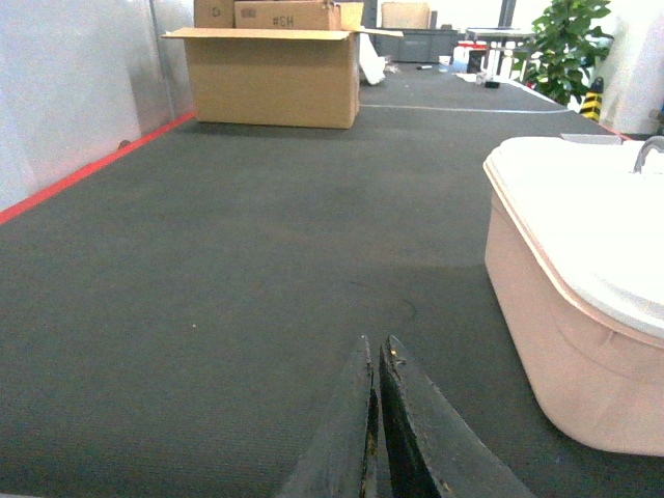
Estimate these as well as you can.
Query: How far off is the box located at (x=560, y=342) from whoever took this picture? A rough figure will do. Reply in plain English.
Result: Measured from the camera, the box located at (x=560, y=342) is 12 inches away.
Query: Please report the distance between the lens and point (x=26, y=182). A rough figure will do. Reply in plain English.
Result: The distance between the lens and point (x=26, y=182) is 30 inches.
Query: Depth to point (x=173, y=286), please. A rough figure will do. Reply in plain English.
Result: From the viewpoint of this photo, point (x=173, y=286) is 20 inches away.
Query: Which object has the greater depth, point (x=27, y=291) or point (x=143, y=222)? Reply in plain English.
Result: Between point (x=27, y=291) and point (x=143, y=222), the object deeper in the scene is point (x=143, y=222).
Query: Say whether point (x=91, y=118) is located less than 70 inches from the camera that shot this.
Result: Yep
Query: What distance separates point (x=27, y=291) from the box located at (x=560, y=342)? A rough figure will do. Reply in plain English.
Result: The 3D distance between point (x=27, y=291) and the box located at (x=560, y=342) comes to 22 inches.
Query: How far into the scene is point (x=287, y=36), counting from the camera? A rough figure will do. Reply in plain English.
Result: Point (x=287, y=36) sits 39 inches from the camera.
